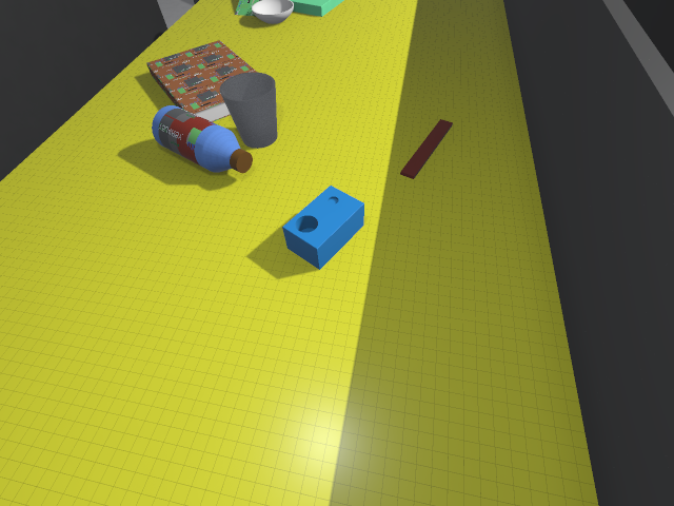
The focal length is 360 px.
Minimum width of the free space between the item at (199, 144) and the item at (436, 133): 20.8 centimeters
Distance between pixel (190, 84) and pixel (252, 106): 22.1 centimeters
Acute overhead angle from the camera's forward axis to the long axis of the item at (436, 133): 35°
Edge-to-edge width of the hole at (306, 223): 2.6 centimeters
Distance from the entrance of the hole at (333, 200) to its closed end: 0.3 centimeters
